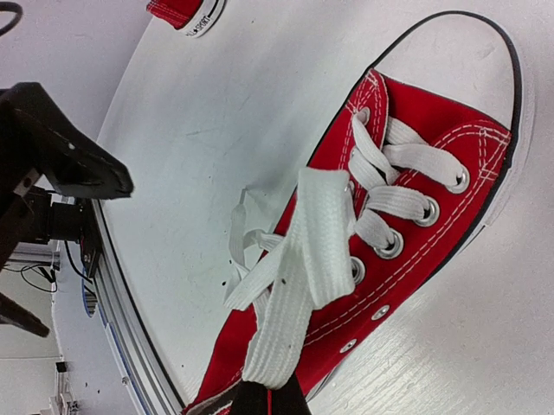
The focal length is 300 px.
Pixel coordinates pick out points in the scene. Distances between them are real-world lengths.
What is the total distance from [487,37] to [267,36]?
18.7 cm

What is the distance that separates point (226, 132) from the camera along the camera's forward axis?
239 mm

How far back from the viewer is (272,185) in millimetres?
198

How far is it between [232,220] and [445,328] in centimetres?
15.6

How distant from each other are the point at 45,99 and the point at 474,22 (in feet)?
0.602

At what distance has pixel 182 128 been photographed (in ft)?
0.948

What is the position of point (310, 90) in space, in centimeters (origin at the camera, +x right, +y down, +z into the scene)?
(2.6, -7.9, 18.7)

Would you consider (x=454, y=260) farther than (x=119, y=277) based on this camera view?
No

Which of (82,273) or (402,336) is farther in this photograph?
(82,273)

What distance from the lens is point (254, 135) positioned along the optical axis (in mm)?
216

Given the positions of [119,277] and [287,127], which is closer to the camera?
[287,127]

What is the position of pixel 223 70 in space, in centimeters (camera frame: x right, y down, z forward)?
(-4.4, -12.9, 25.6)

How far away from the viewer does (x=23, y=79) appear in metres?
0.385

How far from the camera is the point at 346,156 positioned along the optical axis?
0.128 metres

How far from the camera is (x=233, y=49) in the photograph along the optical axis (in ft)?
0.825

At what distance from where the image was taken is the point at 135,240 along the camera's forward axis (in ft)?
1.087

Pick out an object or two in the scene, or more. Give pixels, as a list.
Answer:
- doubled lace strand (299, 285)

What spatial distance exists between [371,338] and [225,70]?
0.805 feet
